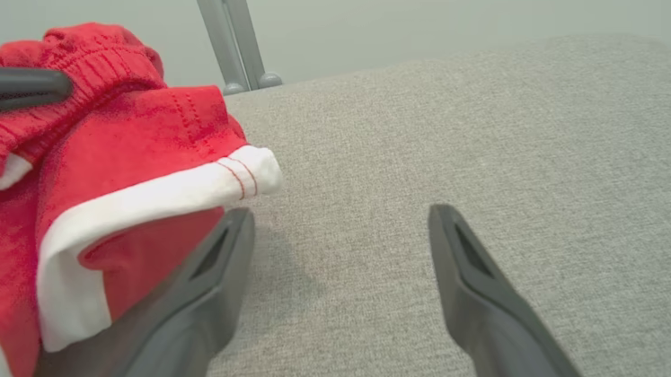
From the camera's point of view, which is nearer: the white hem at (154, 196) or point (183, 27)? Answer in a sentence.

The closer one is the white hem at (154, 196).

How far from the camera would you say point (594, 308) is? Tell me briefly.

Looks like 191 mm.

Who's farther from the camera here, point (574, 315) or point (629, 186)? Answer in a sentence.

My answer is point (629, 186).

